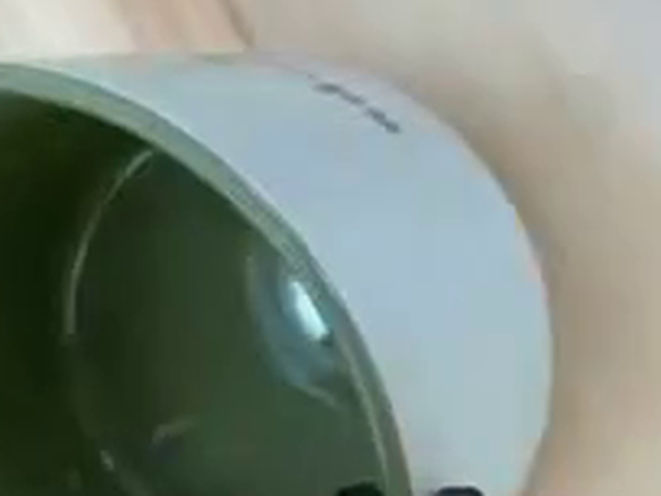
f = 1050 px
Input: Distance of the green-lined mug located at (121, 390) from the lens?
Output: It's about 15.8 cm away.
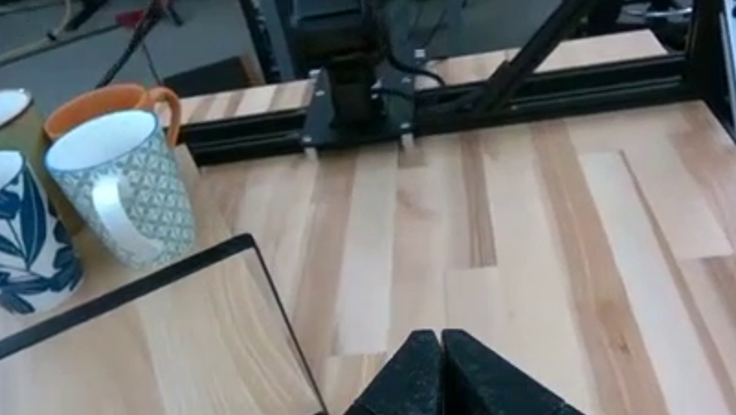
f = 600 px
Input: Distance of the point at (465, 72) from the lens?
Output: It's about 73.0 cm away.
